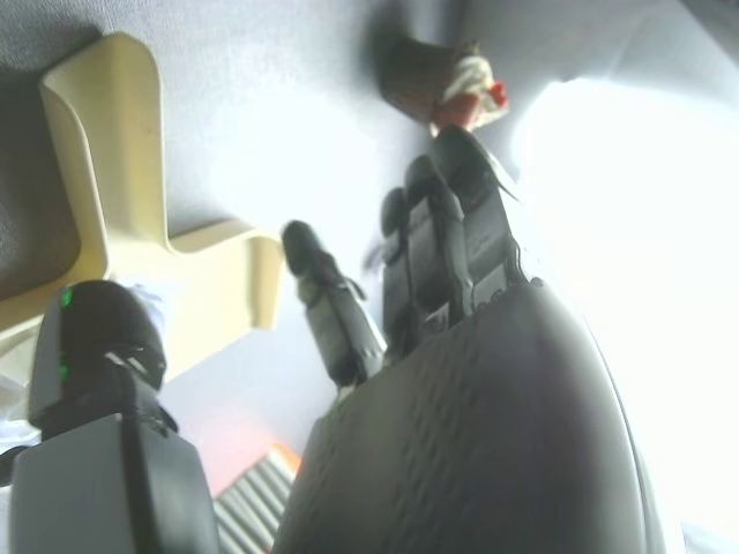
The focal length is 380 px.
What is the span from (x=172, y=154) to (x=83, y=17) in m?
0.057

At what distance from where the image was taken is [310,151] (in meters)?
0.241

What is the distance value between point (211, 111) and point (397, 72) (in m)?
0.136

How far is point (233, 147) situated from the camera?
19.0 centimetres

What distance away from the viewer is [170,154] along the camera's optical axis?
16.5 cm

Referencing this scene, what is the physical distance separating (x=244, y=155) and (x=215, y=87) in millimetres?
38

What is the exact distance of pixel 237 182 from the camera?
0.205 m

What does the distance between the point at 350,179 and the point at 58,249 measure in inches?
7.65

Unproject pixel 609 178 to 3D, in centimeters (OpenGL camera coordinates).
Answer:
(18.1, 9.9, -32.0)

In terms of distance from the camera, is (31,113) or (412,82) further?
(412,82)

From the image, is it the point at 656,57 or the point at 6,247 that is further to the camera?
the point at 656,57

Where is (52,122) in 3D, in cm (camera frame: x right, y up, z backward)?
(-11.4, 5.7, -12.3)

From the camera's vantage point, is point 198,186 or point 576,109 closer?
point 198,186

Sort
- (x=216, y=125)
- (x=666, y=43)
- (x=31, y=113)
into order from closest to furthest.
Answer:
(x=31, y=113) → (x=216, y=125) → (x=666, y=43)

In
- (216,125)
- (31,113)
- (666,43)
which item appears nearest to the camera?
(31,113)

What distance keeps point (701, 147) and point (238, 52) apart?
29.5 centimetres

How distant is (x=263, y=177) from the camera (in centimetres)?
21.9

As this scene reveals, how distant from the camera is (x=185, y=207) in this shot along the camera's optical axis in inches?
7.28

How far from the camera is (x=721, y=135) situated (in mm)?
245

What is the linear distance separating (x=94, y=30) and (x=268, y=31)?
7.5 centimetres

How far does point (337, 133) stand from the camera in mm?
254

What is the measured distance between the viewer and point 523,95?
0.311 meters

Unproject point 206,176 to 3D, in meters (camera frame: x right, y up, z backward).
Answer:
(-0.092, 0.058, -0.186)
